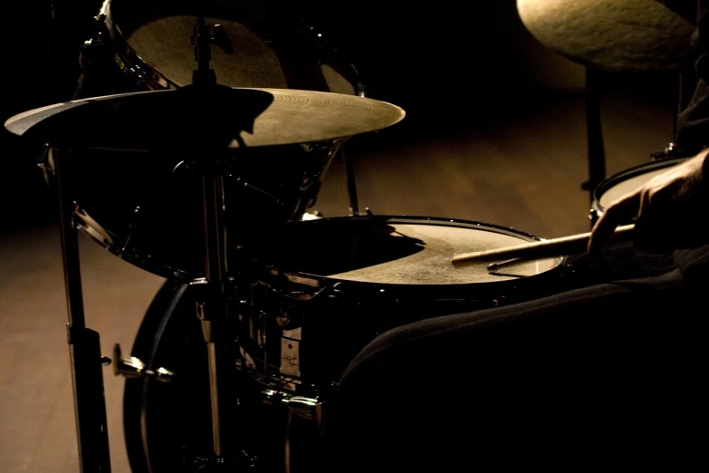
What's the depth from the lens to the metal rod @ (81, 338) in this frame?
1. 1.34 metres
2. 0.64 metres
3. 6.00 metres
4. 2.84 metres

1.

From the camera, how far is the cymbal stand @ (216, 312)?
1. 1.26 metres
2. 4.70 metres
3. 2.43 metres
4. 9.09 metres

1.

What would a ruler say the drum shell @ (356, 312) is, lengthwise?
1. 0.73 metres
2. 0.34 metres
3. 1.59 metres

2.

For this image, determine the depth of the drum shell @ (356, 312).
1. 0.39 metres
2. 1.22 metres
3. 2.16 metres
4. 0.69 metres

2.

